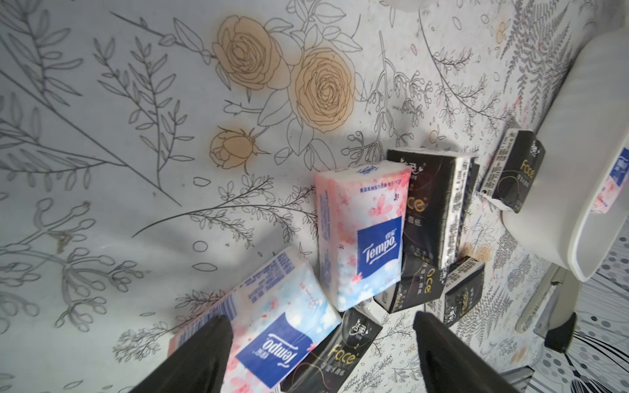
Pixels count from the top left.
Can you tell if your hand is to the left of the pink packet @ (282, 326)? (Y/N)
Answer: N
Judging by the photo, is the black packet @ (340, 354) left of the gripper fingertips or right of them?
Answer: Right
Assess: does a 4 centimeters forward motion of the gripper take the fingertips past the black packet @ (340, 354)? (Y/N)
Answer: Y
